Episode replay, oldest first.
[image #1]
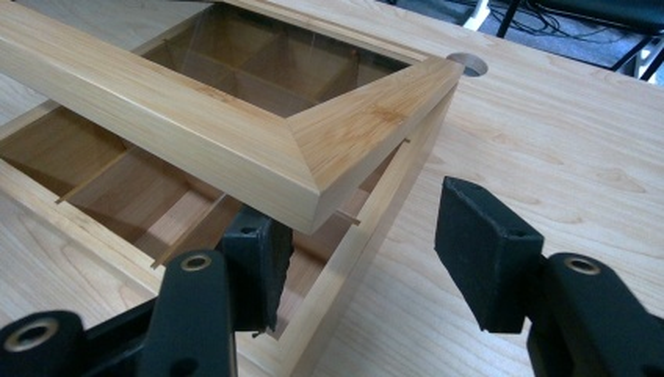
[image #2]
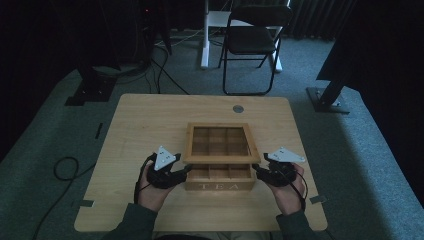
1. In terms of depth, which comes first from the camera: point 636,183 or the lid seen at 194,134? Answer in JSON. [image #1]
{"answer": "lid seen at 194,134"}
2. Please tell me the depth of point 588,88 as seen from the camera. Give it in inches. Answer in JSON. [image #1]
{"answer_in": 15.0}
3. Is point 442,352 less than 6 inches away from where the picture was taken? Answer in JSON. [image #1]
{"answer": false}
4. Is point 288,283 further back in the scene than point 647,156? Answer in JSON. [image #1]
{"answer": false}
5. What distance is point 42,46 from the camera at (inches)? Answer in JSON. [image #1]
{"answer_in": 4.6}
